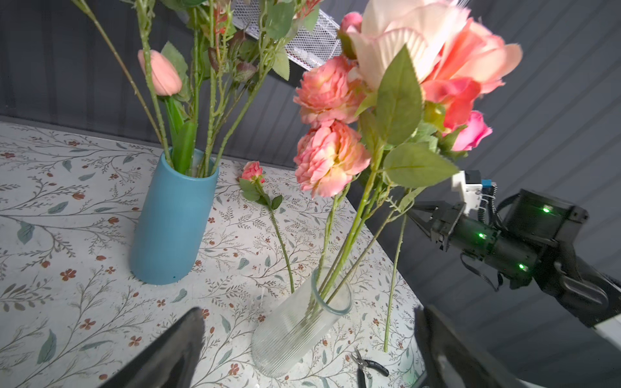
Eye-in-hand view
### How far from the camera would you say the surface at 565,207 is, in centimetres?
About 28.8 centimetres.

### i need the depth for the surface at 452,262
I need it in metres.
About 0.712 metres.

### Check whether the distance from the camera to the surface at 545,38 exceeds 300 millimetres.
Yes.

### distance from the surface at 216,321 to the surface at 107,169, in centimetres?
About 38.2 centimetres.

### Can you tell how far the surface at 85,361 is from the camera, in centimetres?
About 27.0 centimetres.

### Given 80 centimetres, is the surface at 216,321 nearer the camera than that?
Yes.

